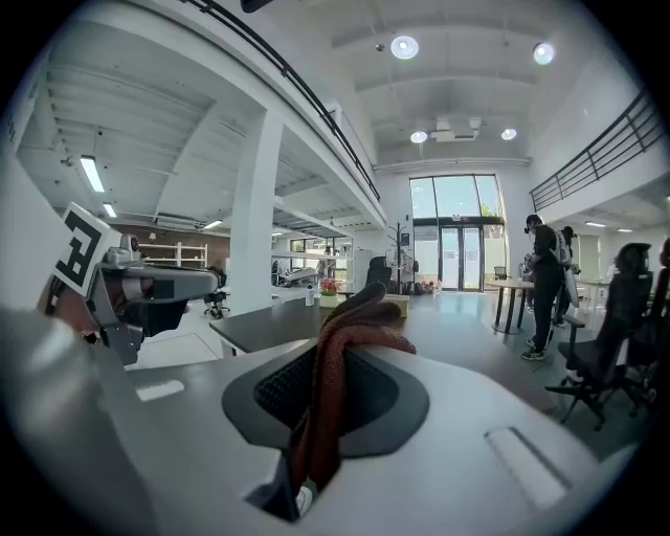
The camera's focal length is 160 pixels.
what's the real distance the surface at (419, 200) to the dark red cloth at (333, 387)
249.8 inches
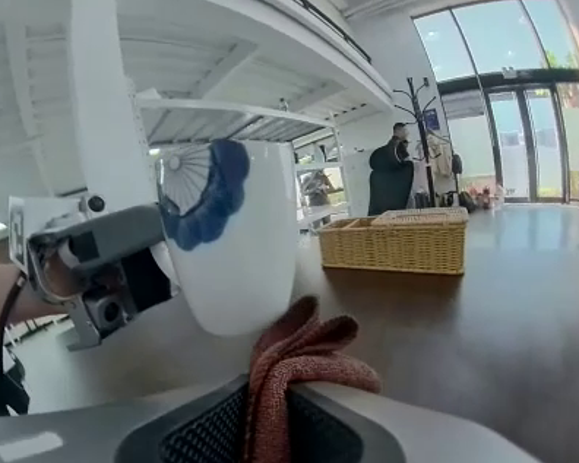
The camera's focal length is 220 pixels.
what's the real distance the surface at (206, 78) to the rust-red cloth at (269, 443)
125.0 inches
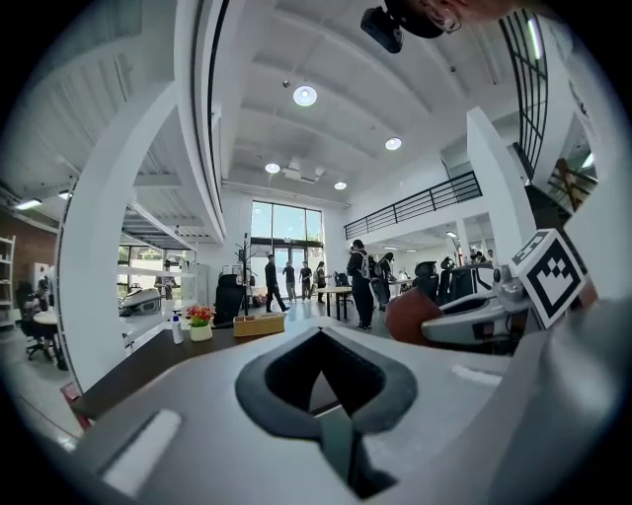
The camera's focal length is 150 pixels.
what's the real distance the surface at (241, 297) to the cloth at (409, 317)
72.4 inches
